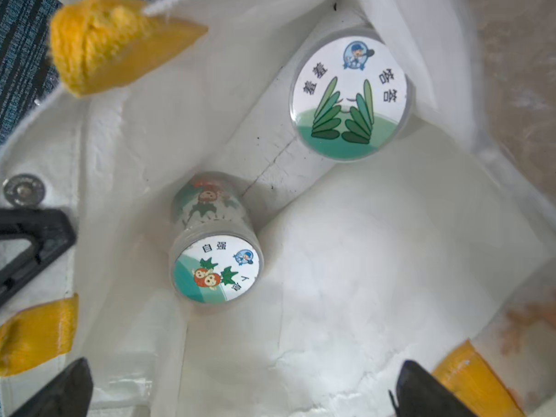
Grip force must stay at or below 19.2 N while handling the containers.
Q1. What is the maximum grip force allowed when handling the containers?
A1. The maximum grip force allowed is 19.2 N.

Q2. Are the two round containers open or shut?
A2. Both containers are shut.

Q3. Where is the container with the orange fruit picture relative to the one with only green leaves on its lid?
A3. It is below and to the left of the one with the green leaves in the photo.

Q4. Do I correct left or right to get aligned with the orange fruit lid jar seen at (x=216, y=267)? Reply in plain English.
A4. Left, judging by the image.

Q5. Report the horizontal and vertical correction that brings the gripper in line with the green leaf lid jar seen at (x=349, y=96). In millimeters, please. Reply in plain English.
A5. 68 millimetres to the right and 57 millimetres up should do it.

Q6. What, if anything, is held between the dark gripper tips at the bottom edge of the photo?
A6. Nothing

